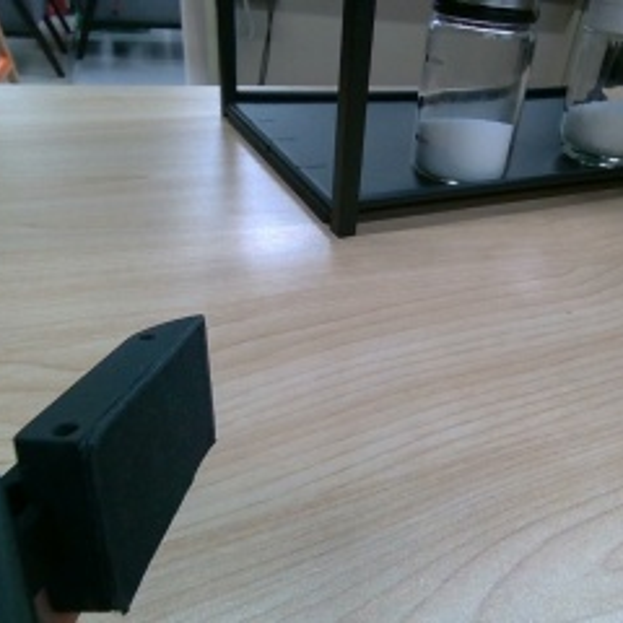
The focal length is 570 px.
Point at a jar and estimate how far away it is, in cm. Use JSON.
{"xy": [481, 45], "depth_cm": 28.0}
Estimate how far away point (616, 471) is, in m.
0.174
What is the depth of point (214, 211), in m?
0.285
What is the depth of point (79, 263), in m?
0.233
